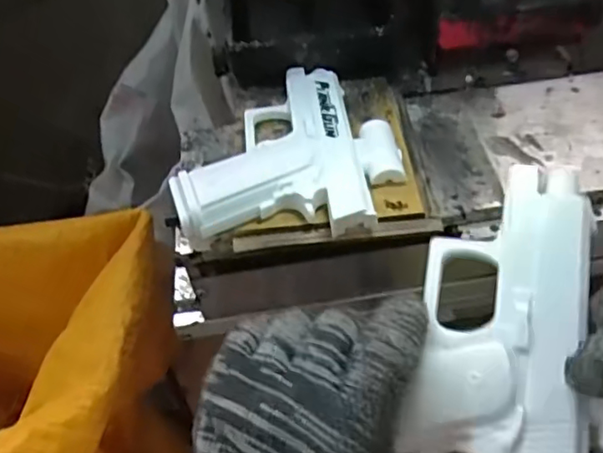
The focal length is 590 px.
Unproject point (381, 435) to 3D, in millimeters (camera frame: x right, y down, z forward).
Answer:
(28, 75, 211)

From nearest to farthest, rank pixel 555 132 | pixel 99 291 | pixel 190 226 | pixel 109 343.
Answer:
1. pixel 190 226
2. pixel 555 132
3. pixel 109 343
4. pixel 99 291

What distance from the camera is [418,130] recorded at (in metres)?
0.386

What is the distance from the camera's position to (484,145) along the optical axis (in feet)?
1.223

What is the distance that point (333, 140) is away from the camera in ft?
1.117

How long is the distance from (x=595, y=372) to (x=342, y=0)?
1.315 feet

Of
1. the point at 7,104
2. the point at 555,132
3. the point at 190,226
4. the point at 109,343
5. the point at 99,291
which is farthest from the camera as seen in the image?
the point at 7,104

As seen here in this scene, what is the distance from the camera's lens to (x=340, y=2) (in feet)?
1.680

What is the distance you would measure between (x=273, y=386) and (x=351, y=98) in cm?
22.8

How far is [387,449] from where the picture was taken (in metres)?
0.216

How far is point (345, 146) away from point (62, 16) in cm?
103.4

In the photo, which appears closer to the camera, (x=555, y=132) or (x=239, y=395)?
(x=239, y=395)

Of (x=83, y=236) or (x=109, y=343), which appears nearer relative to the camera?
(x=109, y=343)

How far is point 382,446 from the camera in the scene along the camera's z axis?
21.3 cm

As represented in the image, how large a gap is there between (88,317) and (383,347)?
369mm

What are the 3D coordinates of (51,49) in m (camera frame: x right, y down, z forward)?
(-0.498, -0.352, 1.177)

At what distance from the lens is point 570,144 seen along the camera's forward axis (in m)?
0.364

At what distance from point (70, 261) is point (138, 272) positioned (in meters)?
0.112

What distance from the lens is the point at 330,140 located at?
34.0 centimetres

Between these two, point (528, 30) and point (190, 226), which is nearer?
point (190, 226)

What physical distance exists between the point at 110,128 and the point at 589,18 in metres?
0.598

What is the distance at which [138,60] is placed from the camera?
769mm

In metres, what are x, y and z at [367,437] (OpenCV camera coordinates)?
(0.023, 0.074, 0.206)
